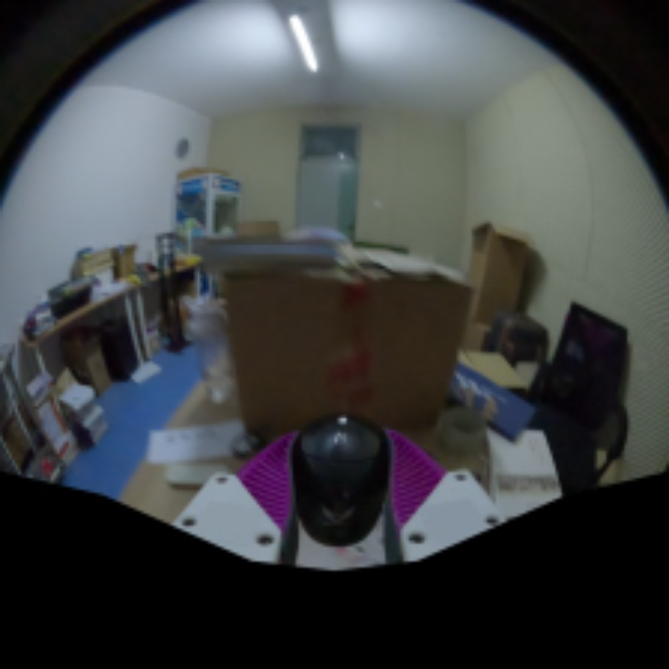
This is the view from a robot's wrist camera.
front-most of the big cardboard box at (344, 338), the door at (330, 186): big cardboard box
nearer item, pixel (144, 261) vs pixel (183, 240): pixel (144, 261)
camera distance difference pixel (252, 428) vs pixel (338, 449) (meters): 0.37
